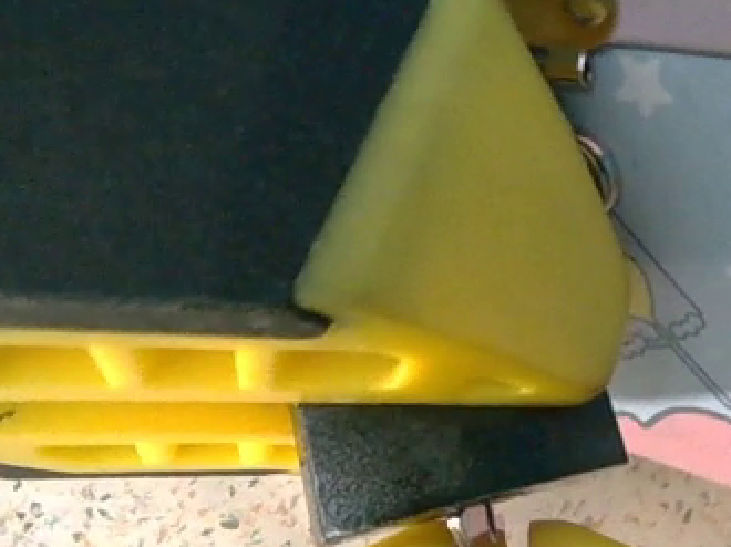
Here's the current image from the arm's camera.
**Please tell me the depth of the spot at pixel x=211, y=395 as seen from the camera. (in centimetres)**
7.4 centimetres

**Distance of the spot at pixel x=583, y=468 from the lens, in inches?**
3.2 inches

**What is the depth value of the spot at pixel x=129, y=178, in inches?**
2.3 inches

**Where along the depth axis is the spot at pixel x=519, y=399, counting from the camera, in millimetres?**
79 millimetres

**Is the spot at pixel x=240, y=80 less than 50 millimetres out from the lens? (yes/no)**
no

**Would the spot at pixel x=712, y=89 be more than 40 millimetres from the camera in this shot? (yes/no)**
yes

